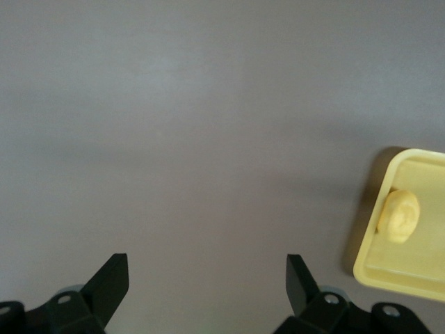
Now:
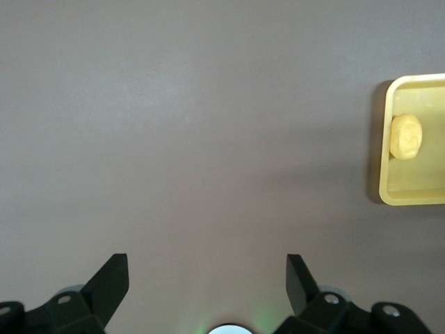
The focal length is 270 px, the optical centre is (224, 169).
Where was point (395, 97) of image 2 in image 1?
[400, 168]
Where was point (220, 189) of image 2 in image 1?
[181, 218]
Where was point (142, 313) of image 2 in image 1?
hidden
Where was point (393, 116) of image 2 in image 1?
[392, 189]
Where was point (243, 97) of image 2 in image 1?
[226, 125]
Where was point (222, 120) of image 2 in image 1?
[198, 144]
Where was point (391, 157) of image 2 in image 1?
[377, 233]
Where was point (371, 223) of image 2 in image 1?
hidden
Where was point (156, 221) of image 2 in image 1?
[106, 232]
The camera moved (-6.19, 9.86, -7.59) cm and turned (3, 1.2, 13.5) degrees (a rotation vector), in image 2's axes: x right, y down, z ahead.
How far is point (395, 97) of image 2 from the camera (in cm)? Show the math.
In image 1: (400, 168)
Lens distortion: small
With the camera's turn undone = (400, 168) rotated by (-3, -1.2, -13.5) degrees = (388, 142)
Shift in y = 142 − 97 = 45 px
Pixels from centre = 142 − 169 = -27 px
Depth = (focal length × move down − pixels from centre × move ahead) ÷ shift = (270 × 9.86 − (-27) × (-7.59)) ÷ 45 = (2662.2 − 204.93) ÷ 45 = 2457.27 ÷ 45 = 54.6 cm
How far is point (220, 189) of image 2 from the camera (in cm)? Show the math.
In image 1: (181, 218)
Lens distortion: small
With the camera's turn undone = (181, 218) rotated by (-3, -1.2, -13.5) degrees = (189, 242)
Shift in y = 242 − 189 = 53 px
Pixels from centre = 242 − 169 = 73 px
Depth = (focal length × move down − pixels from centre × move ahead) ÷ shift = (270 × 9.86 − 73 × (-7.59)) ÷ 53 = (2662.2 − (-554.07)) ÷ 53 = 3216.27 ÷ 53 = 60.7 cm
